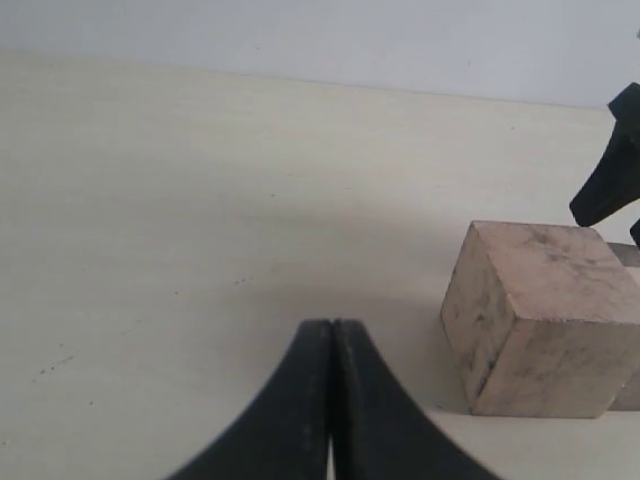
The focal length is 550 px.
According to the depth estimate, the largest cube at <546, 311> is 26.7 cm from the camera.
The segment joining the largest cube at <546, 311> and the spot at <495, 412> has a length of 7.8 cm.
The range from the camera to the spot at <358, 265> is 40.7 cm.
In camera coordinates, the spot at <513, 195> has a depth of 50.5 cm.
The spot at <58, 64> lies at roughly 63.2 cm from the camera.
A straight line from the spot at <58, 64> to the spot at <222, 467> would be 67.3 cm long.
